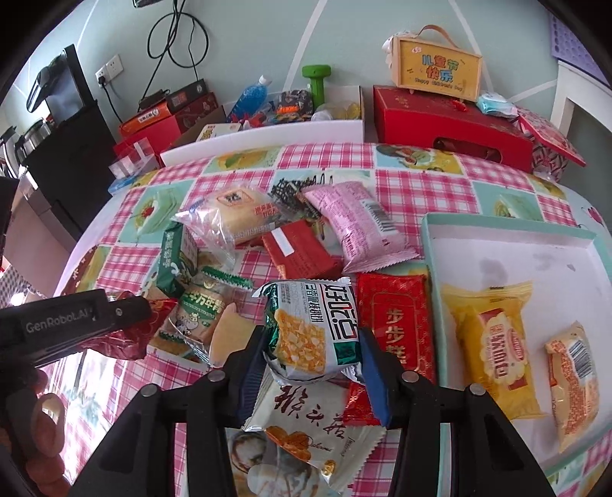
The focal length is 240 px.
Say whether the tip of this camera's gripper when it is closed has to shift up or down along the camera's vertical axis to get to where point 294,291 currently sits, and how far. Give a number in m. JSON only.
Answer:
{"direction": "up", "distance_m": 0.025}

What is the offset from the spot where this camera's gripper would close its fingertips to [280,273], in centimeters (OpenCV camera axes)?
(-2.3, -3.4, 4.5)

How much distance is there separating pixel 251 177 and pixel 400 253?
20.5 centimetres

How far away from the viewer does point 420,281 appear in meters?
0.165

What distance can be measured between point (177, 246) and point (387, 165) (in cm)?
24.4

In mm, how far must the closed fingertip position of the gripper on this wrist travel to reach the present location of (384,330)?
51

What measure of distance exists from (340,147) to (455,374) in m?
0.290

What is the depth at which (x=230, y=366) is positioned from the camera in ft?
0.274

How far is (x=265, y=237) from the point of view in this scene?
0.637ft

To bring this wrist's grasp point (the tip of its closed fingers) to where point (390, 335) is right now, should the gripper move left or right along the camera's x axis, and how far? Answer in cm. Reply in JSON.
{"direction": "right", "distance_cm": 5.1}

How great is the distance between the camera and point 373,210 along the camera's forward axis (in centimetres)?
18.4

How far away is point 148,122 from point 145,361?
59.8cm

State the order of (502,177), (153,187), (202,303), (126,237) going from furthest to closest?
(153,187)
(126,237)
(502,177)
(202,303)

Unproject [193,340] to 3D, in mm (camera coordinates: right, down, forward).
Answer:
(-86, 52, 154)

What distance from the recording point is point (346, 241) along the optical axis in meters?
0.180

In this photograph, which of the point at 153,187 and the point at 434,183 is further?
the point at 153,187

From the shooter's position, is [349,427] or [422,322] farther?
[422,322]

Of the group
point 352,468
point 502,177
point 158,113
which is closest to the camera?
point 352,468

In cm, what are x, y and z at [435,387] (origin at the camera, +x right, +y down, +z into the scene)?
(4.5, 4.2, 6.8)

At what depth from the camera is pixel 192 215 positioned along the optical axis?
0.191m

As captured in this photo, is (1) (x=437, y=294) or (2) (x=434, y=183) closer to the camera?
(1) (x=437, y=294)

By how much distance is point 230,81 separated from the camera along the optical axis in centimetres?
48.0

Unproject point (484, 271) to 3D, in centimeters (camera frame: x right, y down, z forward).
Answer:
(15.5, 0.2, 16.8)

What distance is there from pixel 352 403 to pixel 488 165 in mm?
339

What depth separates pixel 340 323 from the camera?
0.118m

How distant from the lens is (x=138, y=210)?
29.3cm

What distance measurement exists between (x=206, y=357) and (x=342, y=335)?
106 millimetres
